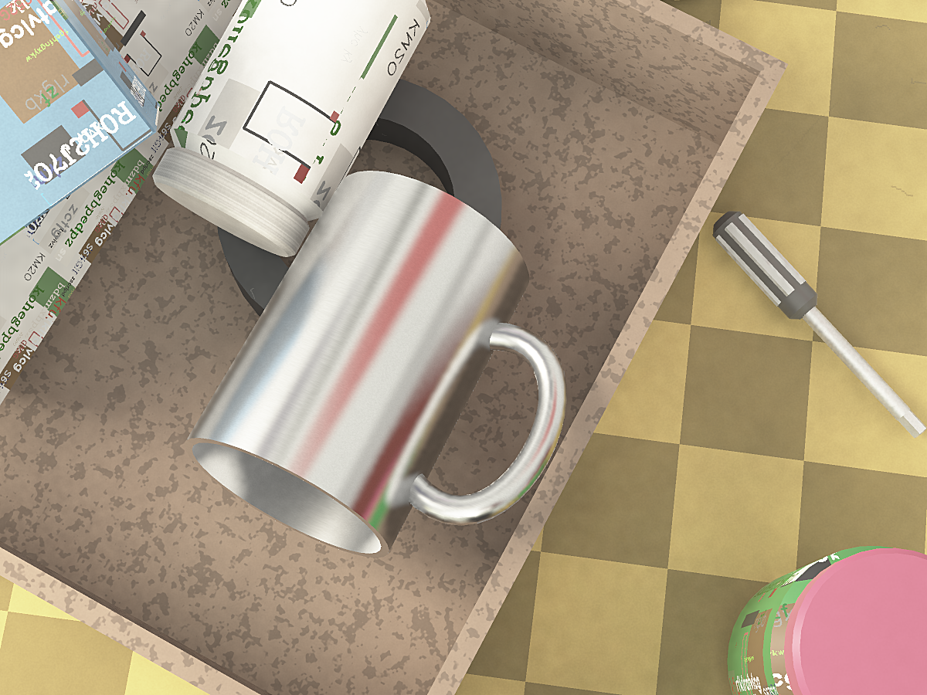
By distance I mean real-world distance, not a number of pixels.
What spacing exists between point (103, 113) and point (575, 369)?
0.218 m

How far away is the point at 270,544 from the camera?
22.32 inches

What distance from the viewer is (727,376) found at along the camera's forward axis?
23.35 inches

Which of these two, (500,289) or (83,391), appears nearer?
(500,289)

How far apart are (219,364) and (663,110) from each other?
212 millimetres

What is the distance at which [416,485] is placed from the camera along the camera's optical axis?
0.486 metres

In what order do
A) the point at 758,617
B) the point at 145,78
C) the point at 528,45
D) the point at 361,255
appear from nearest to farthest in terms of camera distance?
the point at 361,255
the point at 758,617
the point at 145,78
the point at 528,45

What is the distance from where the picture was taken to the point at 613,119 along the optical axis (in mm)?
617

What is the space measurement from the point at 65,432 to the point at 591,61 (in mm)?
261

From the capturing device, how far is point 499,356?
1.932 feet

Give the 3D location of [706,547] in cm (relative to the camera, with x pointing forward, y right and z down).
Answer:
(57.5, 9.6, 7.9)

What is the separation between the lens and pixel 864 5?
63.8 cm

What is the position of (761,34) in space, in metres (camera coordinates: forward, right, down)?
(0.633, 0.129, -0.136)

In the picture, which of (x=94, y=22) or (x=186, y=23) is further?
(x=186, y=23)

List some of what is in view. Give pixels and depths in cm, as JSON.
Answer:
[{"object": "jar", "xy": [286, 112], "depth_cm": 51.7}, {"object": "screwdriver", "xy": [802, 305], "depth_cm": 58.6}]

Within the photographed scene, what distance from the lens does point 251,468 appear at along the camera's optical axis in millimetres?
528

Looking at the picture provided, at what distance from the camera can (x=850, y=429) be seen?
23.18 inches

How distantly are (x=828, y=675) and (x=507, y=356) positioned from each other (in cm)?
18.7
